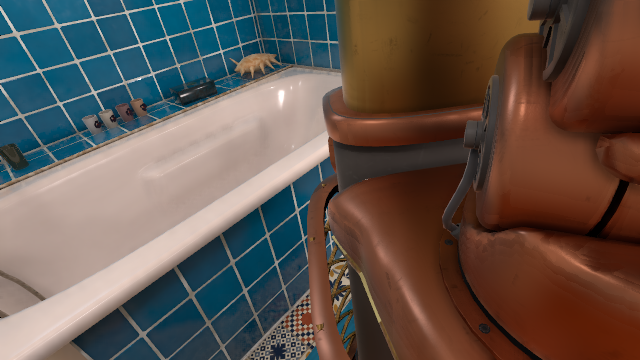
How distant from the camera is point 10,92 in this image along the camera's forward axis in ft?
3.497

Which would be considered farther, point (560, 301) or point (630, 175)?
point (560, 301)

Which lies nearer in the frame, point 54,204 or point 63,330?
point 63,330

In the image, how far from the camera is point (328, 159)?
0.990 metres

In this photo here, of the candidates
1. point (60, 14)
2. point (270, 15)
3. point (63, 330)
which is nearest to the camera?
point (63, 330)

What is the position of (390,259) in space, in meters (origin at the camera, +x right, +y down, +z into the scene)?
(0.053, 0.059, 0.236)

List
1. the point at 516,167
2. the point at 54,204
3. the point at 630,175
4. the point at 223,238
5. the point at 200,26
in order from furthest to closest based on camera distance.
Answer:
the point at 200,26 > the point at 54,204 > the point at 223,238 > the point at 516,167 > the point at 630,175

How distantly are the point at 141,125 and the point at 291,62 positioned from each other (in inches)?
31.90

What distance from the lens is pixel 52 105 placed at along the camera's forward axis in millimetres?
1158

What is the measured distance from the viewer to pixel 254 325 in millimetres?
963

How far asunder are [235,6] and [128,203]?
1.064 m

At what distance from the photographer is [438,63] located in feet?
0.910

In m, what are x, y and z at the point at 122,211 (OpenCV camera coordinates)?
(-0.723, 0.115, 1.157)

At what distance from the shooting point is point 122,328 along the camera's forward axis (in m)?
0.641

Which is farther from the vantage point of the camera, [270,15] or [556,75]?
[270,15]

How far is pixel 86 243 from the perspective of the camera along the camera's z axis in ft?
3.559

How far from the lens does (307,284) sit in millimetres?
1121

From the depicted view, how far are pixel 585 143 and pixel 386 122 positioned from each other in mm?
191

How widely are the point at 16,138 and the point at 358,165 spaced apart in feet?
4.447

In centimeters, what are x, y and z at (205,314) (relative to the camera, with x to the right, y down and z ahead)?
(-29.0, 34.0, 79.9)

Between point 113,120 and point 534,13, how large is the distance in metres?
1.438

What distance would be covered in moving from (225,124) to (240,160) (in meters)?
0.173

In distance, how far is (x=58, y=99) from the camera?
116.5cm
